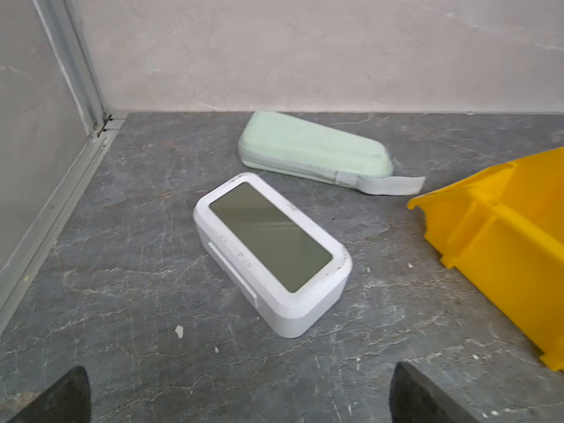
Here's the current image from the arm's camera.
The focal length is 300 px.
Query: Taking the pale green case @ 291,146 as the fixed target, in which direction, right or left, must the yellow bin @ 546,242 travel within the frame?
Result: left
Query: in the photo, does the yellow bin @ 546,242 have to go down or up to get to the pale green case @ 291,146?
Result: up
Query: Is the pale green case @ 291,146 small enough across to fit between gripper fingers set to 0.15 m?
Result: yes
